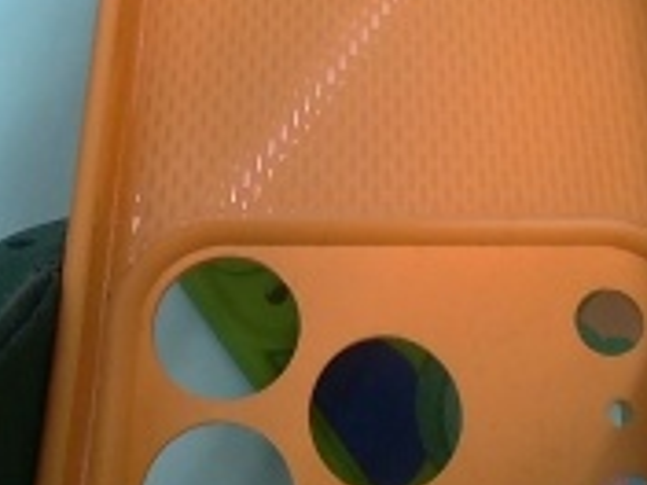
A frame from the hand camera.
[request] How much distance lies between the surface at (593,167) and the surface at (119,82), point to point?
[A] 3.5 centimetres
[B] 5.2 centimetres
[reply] B
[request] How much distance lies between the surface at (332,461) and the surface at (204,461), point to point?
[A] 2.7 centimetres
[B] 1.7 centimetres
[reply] A
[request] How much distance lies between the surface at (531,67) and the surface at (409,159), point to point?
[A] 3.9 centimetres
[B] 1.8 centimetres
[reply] B
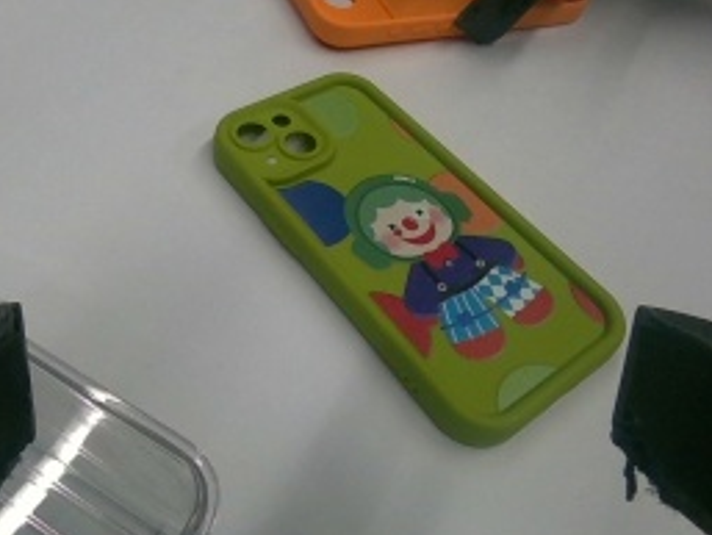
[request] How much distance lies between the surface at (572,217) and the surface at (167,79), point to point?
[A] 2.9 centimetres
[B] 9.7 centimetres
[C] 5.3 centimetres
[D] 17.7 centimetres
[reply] D
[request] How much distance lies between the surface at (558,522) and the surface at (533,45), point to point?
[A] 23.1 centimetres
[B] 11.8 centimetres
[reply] A
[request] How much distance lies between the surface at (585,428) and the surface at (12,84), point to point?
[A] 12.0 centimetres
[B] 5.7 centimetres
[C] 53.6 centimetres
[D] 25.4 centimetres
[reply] D
